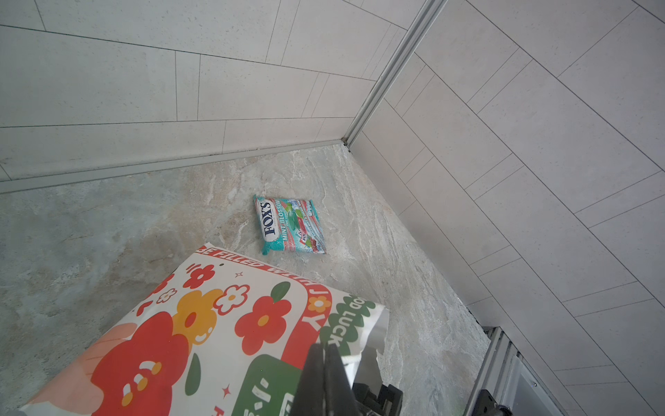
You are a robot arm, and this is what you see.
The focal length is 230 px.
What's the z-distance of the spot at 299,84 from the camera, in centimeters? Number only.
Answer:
54.1
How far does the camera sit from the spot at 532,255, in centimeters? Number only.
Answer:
59.4
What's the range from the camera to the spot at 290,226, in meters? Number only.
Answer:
0.522
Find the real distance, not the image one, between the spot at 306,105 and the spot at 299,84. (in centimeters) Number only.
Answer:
6.8
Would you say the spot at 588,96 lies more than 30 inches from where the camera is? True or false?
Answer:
False.
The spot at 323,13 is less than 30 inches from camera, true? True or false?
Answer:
True.
